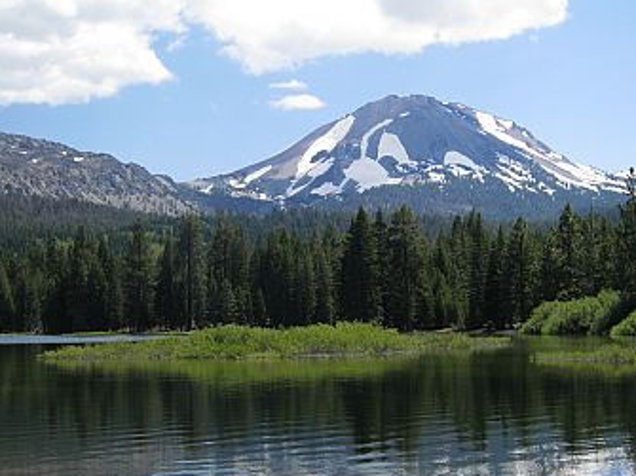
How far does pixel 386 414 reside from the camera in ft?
121

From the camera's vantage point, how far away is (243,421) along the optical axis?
35.7 m

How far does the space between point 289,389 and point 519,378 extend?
11789 mm

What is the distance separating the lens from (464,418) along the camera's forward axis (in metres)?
35.1

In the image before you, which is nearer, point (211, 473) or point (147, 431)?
point (211, 473)

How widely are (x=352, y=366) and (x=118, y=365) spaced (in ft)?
59.0

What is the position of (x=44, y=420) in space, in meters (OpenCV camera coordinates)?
(-10.26, 6.85, 37.29)

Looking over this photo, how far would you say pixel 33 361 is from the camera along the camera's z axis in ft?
256

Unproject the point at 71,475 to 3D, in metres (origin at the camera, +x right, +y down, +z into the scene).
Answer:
(-6.32, 6.08, 25.43)

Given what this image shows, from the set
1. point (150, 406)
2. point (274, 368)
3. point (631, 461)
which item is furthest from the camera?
point (274, 368)

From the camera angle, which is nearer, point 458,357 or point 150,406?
point 150,406

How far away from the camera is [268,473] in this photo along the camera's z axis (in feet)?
82.6

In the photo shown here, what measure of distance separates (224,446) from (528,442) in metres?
9.00

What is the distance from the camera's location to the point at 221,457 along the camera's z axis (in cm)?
2786

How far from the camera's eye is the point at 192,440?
103 feet

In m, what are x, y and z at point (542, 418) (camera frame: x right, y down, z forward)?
(7.70, 6.21, 34.09)

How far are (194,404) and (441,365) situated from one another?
82.6 feet

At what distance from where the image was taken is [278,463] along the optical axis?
26529 mm

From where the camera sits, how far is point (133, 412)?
39652 mm

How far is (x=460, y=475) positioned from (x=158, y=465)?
8.38m

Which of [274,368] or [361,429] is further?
[274,368]

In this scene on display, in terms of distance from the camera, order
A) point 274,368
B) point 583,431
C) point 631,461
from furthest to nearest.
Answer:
1. point 274,368
2. point 583,431
3. point 631,461

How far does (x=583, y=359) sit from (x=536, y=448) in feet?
109
